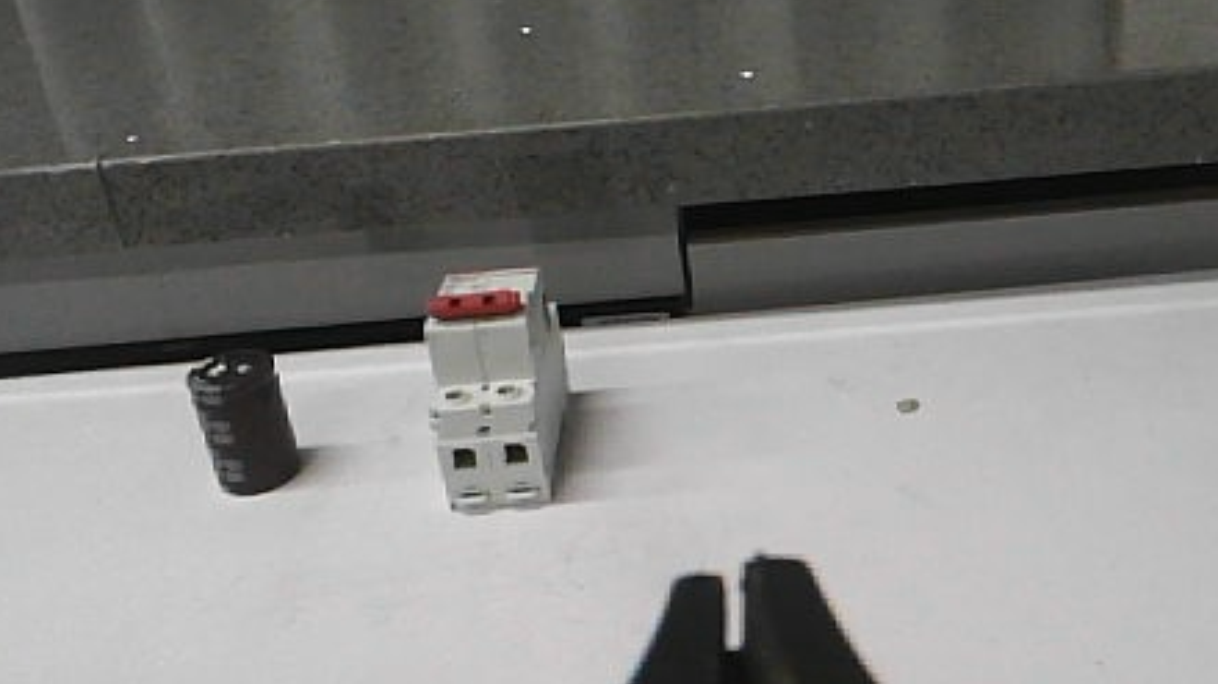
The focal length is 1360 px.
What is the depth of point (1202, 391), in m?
0.505
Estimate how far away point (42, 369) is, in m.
0.612
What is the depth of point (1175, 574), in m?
0.411
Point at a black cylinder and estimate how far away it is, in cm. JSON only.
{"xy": [236, 400], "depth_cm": 48.4}
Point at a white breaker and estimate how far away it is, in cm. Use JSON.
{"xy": [496, 347], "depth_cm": 46.5}
